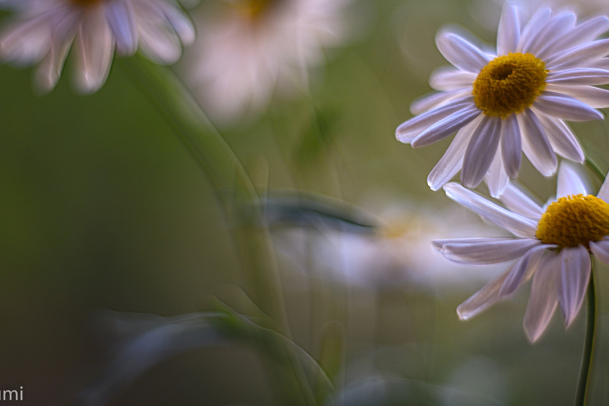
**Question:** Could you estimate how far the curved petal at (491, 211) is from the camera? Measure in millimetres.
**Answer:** Estimated at 106 millimetres.

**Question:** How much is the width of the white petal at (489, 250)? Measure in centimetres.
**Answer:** roughly 0.4 centimetres

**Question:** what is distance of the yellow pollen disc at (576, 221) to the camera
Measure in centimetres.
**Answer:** Estimated at 10.3 centimetres.

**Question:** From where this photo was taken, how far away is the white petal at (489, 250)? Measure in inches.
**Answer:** Depth: 4.0 inches.

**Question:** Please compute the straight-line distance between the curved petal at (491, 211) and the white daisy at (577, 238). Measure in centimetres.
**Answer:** It's about 1.3 centimetres.

